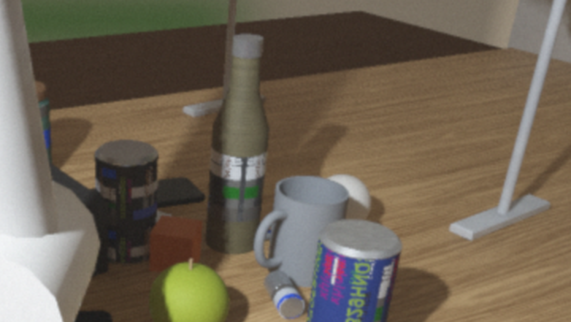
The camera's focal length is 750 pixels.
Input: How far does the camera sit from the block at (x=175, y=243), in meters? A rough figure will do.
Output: ~0.76 meters
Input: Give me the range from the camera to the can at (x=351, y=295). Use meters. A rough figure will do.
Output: ~0.62 meters
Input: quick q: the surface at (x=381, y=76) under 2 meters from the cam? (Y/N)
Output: Y
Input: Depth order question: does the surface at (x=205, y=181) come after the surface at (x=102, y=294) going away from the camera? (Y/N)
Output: Y
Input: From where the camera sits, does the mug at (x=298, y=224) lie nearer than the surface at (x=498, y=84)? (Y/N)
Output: Y
